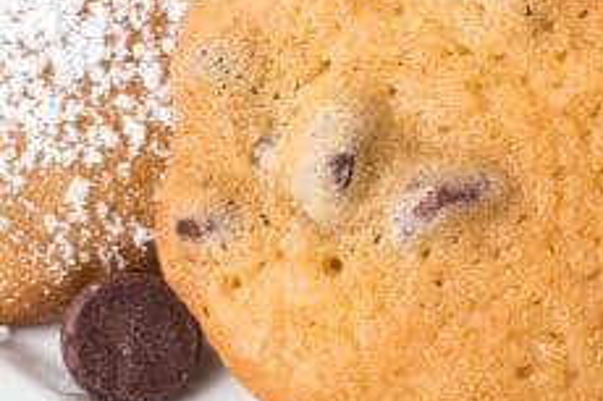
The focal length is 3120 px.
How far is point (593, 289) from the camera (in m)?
0.235
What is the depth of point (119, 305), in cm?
24.8
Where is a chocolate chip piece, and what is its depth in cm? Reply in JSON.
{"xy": [129, 342], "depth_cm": 24.5}
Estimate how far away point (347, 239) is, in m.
0.237
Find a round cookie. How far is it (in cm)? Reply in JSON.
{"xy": [520, 127], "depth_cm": 23.7}
